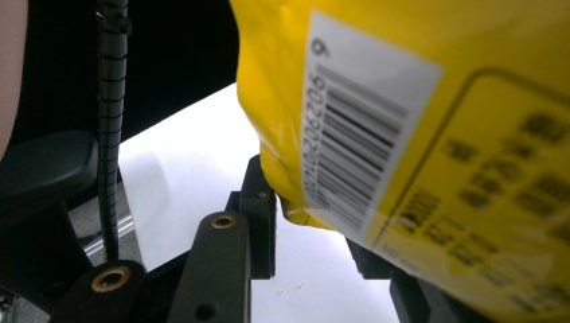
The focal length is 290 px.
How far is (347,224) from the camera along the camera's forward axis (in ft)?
0.228

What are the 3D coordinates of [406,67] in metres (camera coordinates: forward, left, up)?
(0.039, -0.016, 0.013)

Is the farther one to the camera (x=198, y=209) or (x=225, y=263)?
(x=198, y=209)

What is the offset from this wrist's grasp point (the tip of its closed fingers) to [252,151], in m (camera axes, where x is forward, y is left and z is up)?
(0.199, 0.043, 0.017)

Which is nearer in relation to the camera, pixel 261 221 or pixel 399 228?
pixel 399 228

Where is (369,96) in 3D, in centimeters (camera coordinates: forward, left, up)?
(4.5, -1.3, 1.0)

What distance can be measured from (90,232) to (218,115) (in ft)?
3.671

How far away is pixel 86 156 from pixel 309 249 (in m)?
0.206

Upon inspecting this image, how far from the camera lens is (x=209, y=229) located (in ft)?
0.241

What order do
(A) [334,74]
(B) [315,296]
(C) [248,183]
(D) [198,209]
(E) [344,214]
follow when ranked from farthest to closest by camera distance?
(D) [198,209] → (B) [315,296] → (C) [248,183] → (E) [344,214] → (A) [334,74]

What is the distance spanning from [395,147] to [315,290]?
0.177 metres

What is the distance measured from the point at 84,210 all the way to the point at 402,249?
55.04 inches

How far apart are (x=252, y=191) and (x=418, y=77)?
6.1 cm

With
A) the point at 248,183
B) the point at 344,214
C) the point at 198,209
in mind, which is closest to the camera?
the point at 344,214

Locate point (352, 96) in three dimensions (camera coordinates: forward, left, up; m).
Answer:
(0.047, -0.011, 0.010)

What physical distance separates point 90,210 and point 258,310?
4.094ft

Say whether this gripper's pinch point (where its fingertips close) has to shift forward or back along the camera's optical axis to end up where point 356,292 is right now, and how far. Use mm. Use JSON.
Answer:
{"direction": "forward", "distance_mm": 78}

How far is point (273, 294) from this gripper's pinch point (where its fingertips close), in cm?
12.7

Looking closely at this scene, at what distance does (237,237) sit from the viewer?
0.071 m

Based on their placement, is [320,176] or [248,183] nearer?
[320,176]

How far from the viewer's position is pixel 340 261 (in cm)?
20.8

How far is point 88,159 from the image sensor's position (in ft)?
0.819

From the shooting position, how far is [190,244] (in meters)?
0.249

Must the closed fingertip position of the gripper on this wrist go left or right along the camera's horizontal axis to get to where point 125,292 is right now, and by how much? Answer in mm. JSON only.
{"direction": "left", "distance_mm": 41}

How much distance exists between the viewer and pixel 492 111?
35 mm

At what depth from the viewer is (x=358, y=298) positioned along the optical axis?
7.42 inches

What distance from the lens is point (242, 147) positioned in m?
0.319
